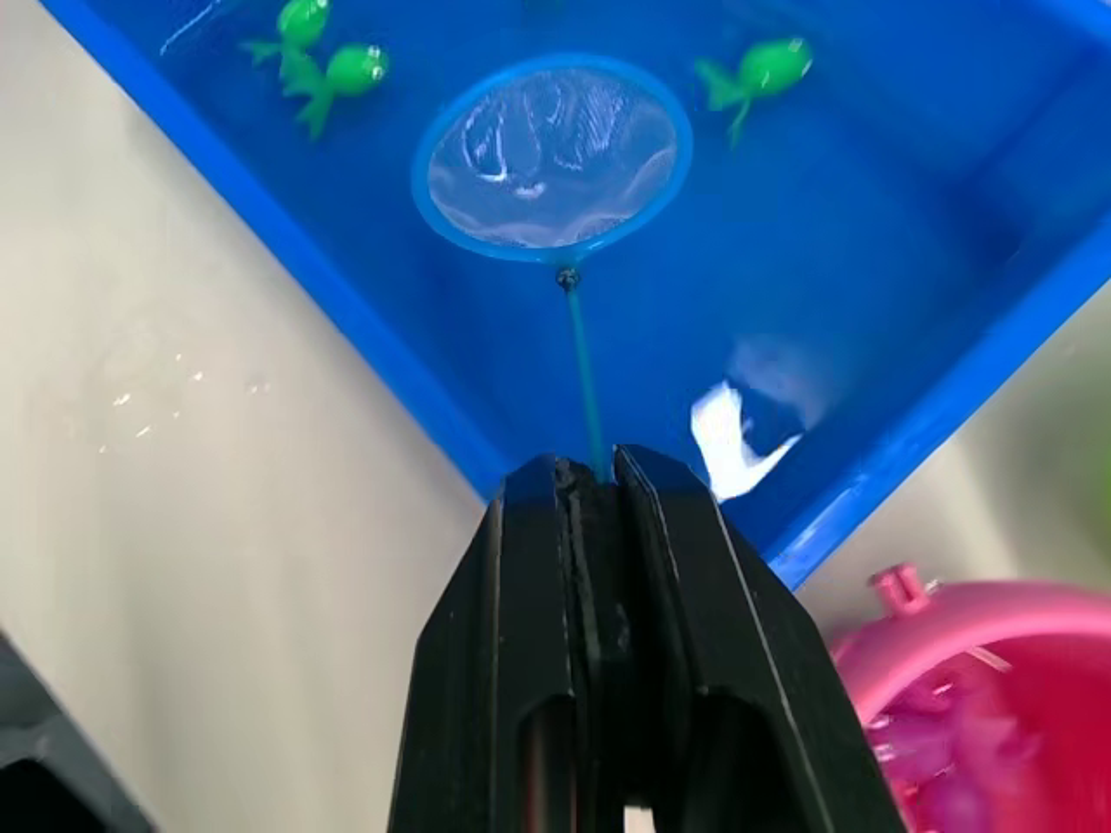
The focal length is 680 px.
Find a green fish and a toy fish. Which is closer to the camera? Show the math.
Green fish: pixel (773, 65), depth: about 22.0 cm
Toy fish: pixel (299, 35), depth: about 24.7 cm
Comparison: 22.0 < 24.7
Closer: green fish
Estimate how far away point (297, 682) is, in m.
0.21
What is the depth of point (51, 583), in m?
0.22
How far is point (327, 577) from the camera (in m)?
0.21
